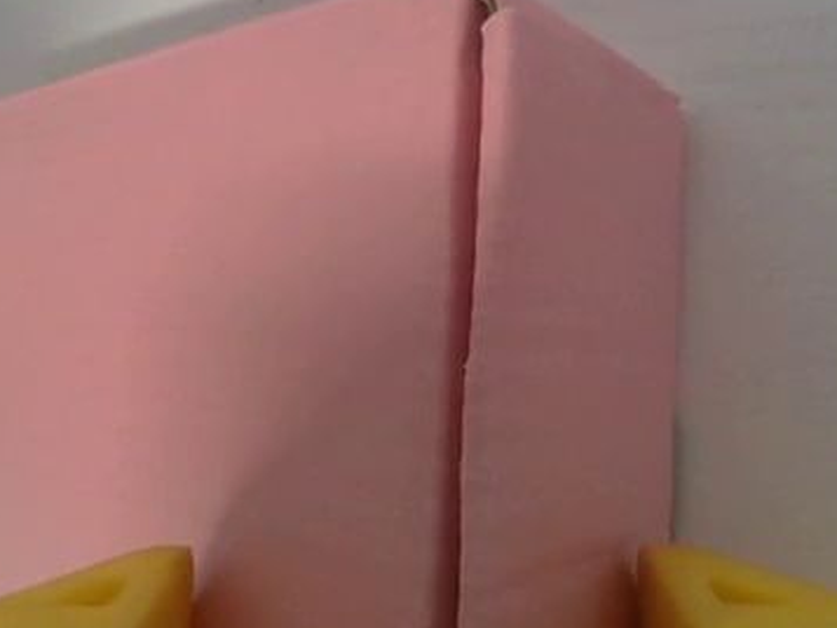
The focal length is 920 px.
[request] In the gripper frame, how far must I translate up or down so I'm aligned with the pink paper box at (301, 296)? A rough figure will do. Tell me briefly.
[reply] Estimate: 1 inch up.
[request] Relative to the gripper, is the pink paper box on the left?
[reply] Yes.
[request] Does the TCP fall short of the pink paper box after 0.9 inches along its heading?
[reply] No.
